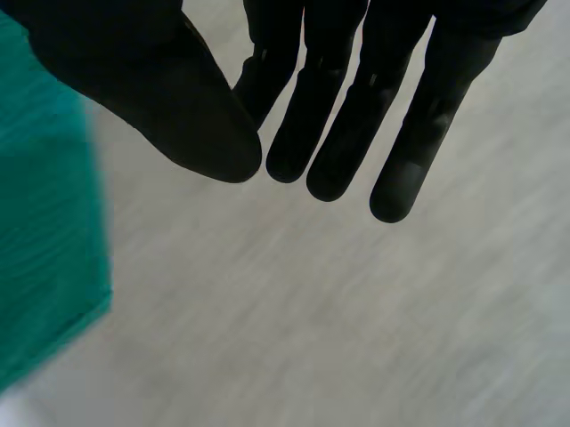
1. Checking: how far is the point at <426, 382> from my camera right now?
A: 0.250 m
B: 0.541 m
B: 0.541 m
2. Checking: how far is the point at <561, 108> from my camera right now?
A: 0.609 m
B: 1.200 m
A: 0.609 m
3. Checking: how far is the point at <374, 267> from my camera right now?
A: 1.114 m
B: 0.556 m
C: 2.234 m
B: 0.556 m
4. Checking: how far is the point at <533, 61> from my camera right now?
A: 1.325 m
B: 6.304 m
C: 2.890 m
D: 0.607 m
D: 0.607 m
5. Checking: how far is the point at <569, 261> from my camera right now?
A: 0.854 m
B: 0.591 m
B: 0.591 m
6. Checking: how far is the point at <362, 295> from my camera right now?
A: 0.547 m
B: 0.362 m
A: 0.547 m
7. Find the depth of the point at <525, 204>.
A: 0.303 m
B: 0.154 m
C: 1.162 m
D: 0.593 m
D: 0.593 m
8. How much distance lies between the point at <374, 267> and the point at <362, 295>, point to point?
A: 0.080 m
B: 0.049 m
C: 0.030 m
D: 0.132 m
B: 0.049 m
